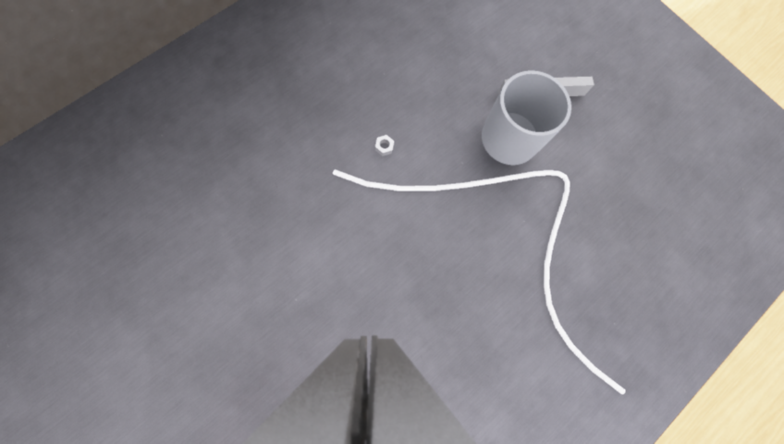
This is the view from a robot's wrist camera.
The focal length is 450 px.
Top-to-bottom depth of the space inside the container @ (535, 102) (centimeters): 6cm
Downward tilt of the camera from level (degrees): 74°
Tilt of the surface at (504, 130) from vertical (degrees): 1°
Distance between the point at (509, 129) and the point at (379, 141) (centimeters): 12cm
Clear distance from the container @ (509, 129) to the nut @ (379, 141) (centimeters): 9cm
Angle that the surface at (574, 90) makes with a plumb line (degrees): 1°
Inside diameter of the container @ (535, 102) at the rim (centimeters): 6cm
